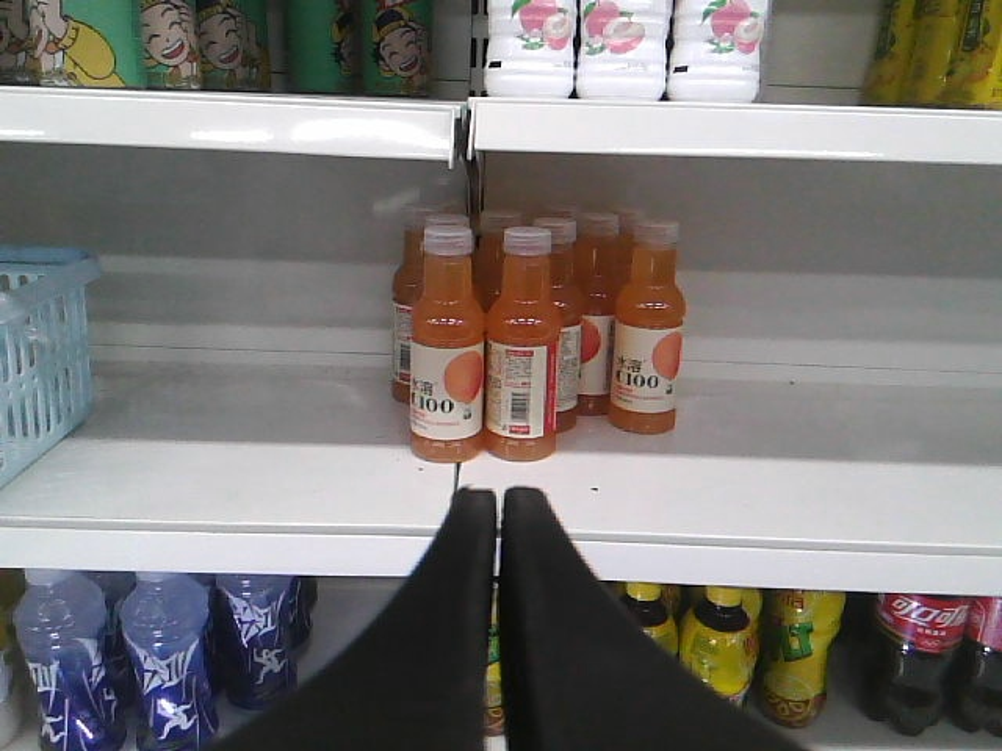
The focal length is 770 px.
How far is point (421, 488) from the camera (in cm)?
61.7
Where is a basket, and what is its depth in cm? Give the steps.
Location: (47, 387)
Opposite edges: (50, 249), (50, 448)
Span in pixels = 448 − 249 = 199 px
Physical span ≈ 18.0 cm
Distance from the camera = focal length × physical span / span in pixels = 770 × 18.0 / 199 = 69.6 cm
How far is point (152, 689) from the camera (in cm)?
67.4
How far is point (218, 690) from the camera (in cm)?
75.1
